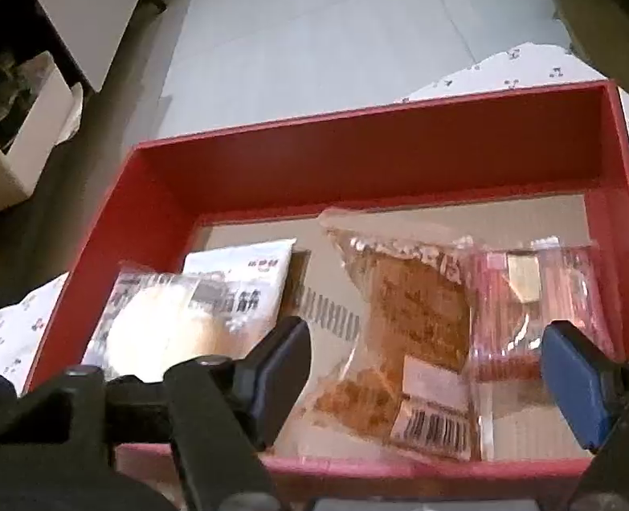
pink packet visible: Yes.
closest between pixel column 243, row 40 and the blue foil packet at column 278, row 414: Not in this picture.
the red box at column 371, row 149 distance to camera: 32.4 cm.
